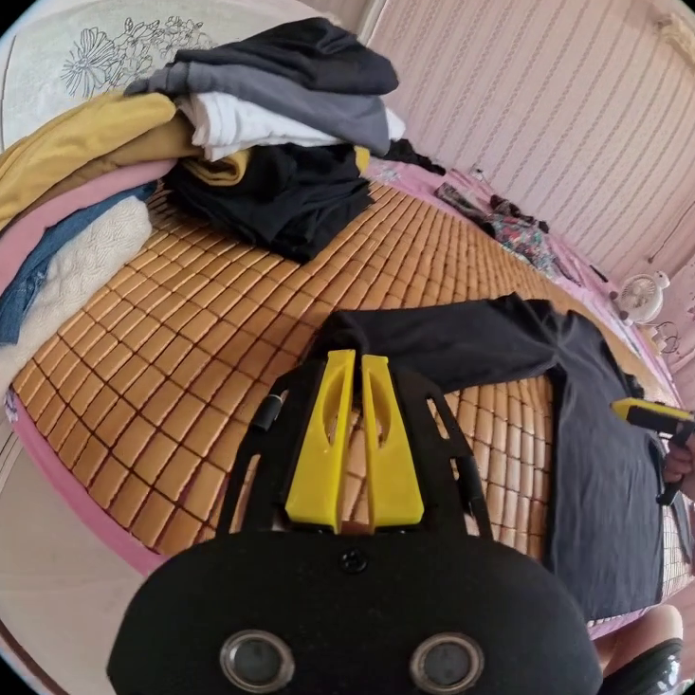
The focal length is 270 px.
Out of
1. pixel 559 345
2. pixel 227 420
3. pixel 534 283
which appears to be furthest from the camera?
pixel 534 283

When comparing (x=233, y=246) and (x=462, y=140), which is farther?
(x=462, y=140)

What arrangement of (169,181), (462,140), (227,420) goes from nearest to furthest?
(227,420) < (169,181) < (462,140)

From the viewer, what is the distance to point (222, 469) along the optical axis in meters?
0.19

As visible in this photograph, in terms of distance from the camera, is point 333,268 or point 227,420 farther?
point 333,268

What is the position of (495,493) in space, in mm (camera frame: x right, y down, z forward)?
(155, 156, 231)

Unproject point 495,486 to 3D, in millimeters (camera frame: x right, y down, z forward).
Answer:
(157, 150, 235)

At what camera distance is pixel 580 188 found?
3.945ft

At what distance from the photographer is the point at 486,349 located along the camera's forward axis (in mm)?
349

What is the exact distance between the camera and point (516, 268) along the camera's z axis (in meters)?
0.65

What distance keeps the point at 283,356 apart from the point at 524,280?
67.4cm

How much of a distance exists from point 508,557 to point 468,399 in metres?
0.28

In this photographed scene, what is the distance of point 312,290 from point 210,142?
8.55 inches

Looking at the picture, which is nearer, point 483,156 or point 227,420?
point 227,420

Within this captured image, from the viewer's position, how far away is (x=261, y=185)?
0.29 metres

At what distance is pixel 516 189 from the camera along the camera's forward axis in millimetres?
1429

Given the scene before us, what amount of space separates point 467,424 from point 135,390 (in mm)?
347

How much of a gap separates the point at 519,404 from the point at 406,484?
0.34 meters

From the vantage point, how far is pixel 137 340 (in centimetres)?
23.1

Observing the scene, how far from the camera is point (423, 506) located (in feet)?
0.20

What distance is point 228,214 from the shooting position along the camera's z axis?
29.8 cm

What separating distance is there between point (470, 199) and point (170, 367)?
49.41 inches

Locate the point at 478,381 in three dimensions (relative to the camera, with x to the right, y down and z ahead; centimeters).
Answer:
(16.6, 4.4, 31.3)
